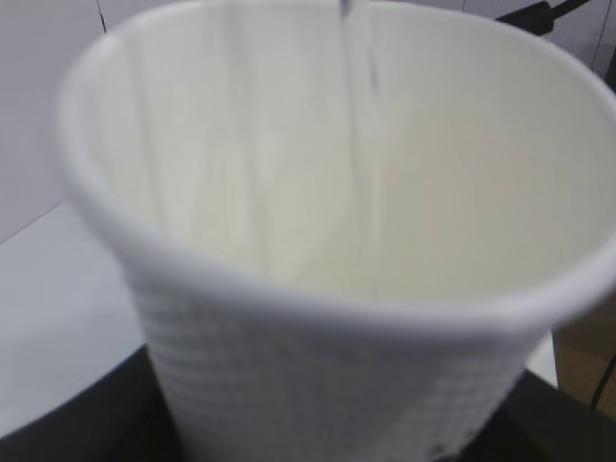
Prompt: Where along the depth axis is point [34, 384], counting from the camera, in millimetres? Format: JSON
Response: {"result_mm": 384}

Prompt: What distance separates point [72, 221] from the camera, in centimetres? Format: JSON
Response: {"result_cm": 59.0}

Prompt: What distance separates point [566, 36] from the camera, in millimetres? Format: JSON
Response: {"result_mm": 1260}

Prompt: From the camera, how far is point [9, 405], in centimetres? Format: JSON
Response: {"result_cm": 36.8}

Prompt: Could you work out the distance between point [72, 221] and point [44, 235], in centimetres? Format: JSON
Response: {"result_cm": 3.6}

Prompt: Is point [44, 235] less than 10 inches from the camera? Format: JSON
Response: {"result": false}

